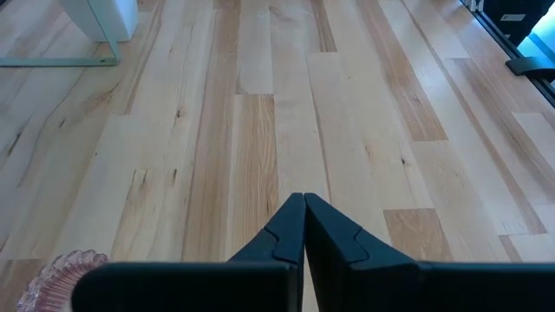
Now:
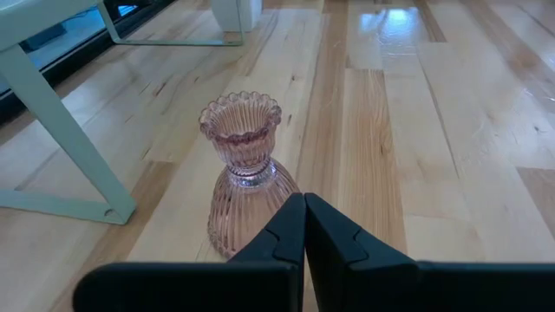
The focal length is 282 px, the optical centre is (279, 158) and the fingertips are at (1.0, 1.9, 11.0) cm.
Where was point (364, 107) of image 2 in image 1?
[253, 148]
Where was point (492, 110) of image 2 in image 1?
[370, 142]
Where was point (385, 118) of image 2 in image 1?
[272, 162]
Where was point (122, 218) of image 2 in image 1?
out of view
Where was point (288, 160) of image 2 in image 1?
[172, 238]
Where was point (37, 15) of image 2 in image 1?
out of view
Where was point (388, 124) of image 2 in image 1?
[274, 170]
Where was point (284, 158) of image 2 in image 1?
[169, 234]
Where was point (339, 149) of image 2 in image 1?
[225, 214]
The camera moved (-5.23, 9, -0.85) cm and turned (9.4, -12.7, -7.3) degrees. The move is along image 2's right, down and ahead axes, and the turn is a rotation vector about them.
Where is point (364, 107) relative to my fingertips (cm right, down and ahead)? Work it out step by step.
Match in image 1: (253, 148)
Lens distortion: small
With the camera's turn undone = (253, 148) rotated by (-9.4, 12.7, 7.3) degrees = (314, 195)
Disparity in y = 195 - 107 = 88 px
Pixels from centre = 195 - 158 = 37 px
Depth = (focal length × move down - pixels from centre × move ahead) / disparity = (282 × 9 - 37 × (-0.85)) / 88 = (2538 - (-31.45)) / 88 = 2569.45 / 88 = 29.2 cm
Right of the camera ≈ 8.9 cm
Down from the camera ≈ -5.4 cm
From the fingertips = (right, down, depth) - fingertips = (8.9, -5.4, 29.2) - (1.0, 1.9, 11.0) = (7.9, -7.3, 18.2) cm
Between the fingers? no
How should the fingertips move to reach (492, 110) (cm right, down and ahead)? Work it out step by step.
Match in image 1: (370, 142)
Lens distortion: small
With the camera's turn undone = (370, 142) rotated by (-9.4, 12.7, 7.3) degrees = (445, 207)
Disparity in y = 207 - 110 = 97 px
Pixels from centre = 207 - 158 = 49 px
Depth = (focal length × move down - pixels from centre × move ahead) / disparity = (282 × 9 - 49 × (-0.85)) / 97 = (2538 - (-41.65)) / 97 = 2579.65 / 97 = 26.6 cm
Right of the camera ≈ 20.4 cm
Down from the camera ≈ -4.6 cm
From the fingertips = (right, down, depth) - fingertips = (20.4, -4.6, 26.6) - (1.0, 1.9, 11.0) = (19.4, -6.5, 15.6) cm
Between the fingers? no
